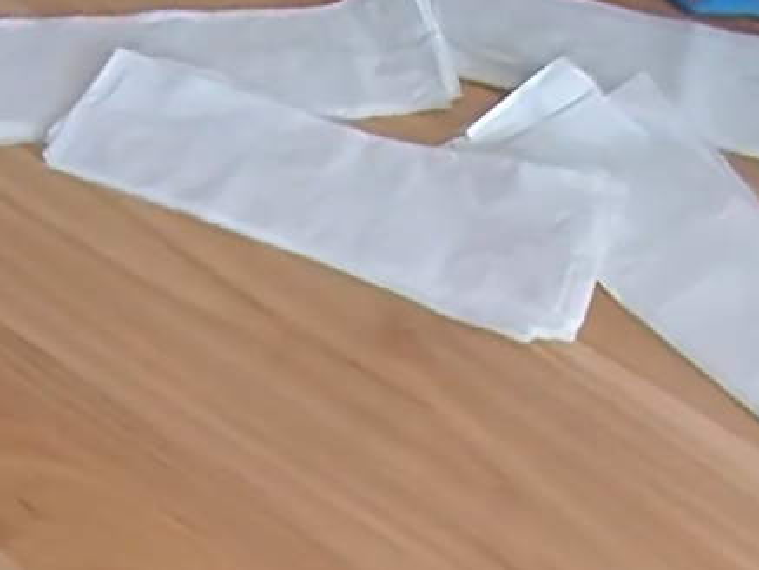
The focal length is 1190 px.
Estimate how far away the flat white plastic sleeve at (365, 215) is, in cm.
54.6
